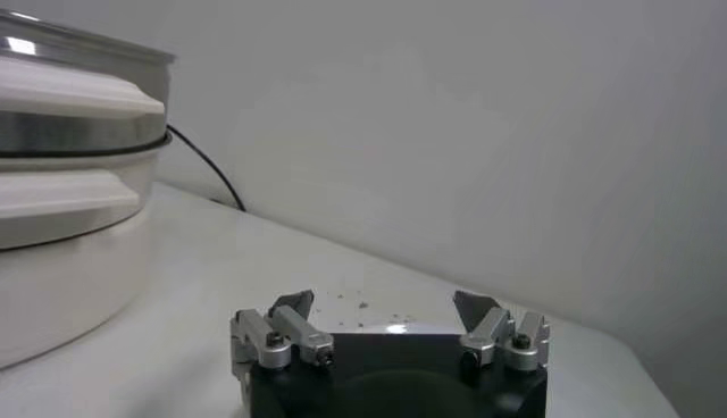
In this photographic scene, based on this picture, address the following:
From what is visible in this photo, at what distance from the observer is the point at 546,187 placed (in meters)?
0.504

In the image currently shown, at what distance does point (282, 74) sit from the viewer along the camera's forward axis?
57.9 centimetres

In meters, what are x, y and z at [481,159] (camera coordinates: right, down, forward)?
(0.157, -0.074, 0.521)

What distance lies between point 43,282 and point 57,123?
0.342 ft

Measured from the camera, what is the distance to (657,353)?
0.510 metres

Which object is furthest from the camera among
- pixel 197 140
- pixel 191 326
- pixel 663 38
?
pixel 197 140

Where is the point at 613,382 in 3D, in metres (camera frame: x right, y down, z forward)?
(0.267, 0.183, 0.405)

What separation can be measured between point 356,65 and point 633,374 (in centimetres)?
52.6

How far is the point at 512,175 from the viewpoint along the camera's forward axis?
0.513 metres

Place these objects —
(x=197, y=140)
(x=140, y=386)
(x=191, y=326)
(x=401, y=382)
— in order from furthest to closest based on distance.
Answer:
(x=197, y=140)
(x=191, y=326)
(x=140, y=386)
(x=401, y=382)

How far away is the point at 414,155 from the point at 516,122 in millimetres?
143

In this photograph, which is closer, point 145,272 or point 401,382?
point 401,382

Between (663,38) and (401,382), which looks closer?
(401,382)

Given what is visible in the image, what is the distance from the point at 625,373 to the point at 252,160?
589 mm

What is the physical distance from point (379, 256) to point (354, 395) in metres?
0.465

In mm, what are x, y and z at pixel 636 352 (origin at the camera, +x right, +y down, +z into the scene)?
(373, 193, 518)

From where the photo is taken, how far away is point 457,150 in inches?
20.76

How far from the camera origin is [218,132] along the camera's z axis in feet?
2.072

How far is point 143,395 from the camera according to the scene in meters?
0.251

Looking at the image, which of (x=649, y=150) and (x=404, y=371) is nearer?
(x=404, y=371)

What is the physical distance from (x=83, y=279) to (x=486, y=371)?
0.274 metres

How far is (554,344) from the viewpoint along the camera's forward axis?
0.452 m

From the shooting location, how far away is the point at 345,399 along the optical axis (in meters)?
0.125
